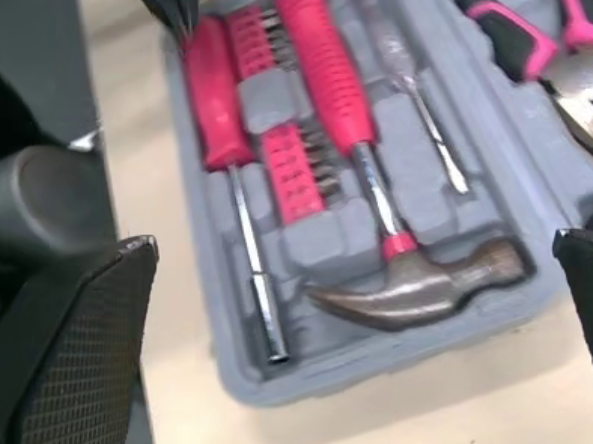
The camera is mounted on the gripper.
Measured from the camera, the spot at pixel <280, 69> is 0.26 metres away.
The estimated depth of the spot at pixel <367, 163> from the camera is 0.23 metres.
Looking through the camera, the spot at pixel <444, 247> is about 0.21 metres away.
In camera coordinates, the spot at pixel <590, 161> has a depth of 0.21 metres.
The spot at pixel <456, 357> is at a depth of 0.21 metres.
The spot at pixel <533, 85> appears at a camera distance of 0.22 metres.
